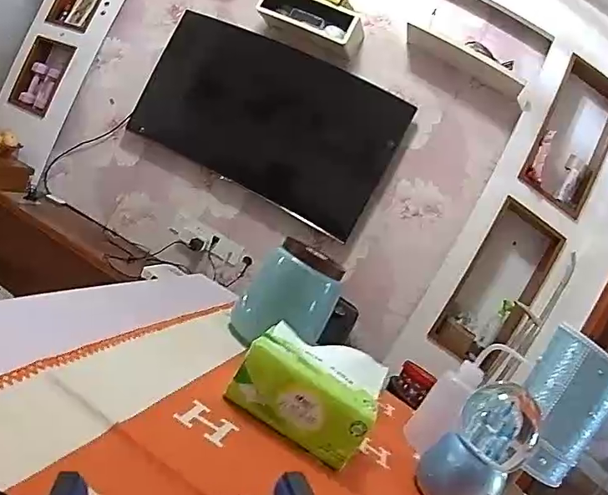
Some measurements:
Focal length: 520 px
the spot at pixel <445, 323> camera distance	1.96 meters
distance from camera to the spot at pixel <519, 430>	0.48 meters
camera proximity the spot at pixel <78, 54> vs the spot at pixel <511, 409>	The spot at pixel <511, 409>
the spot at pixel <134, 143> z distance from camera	2.24 meters
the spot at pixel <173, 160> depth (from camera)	2.22 meters
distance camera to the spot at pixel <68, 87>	2.23 meters
